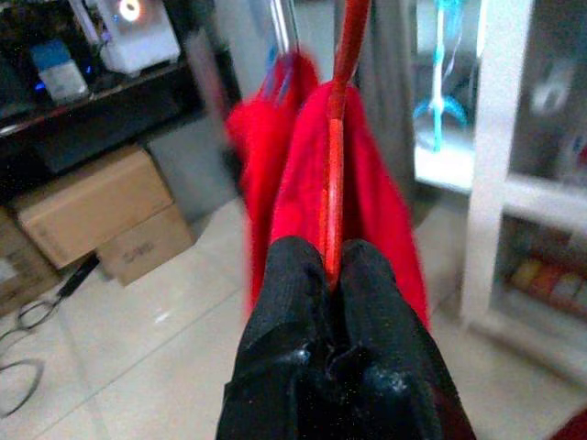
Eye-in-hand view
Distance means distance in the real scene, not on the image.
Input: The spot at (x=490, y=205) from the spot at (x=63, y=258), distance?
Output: 119.3 centimeters
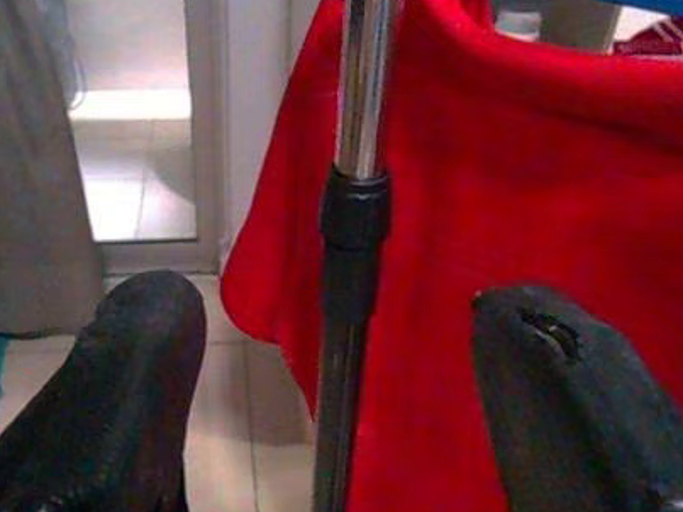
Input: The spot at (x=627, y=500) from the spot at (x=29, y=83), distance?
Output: 94.6 centimeters
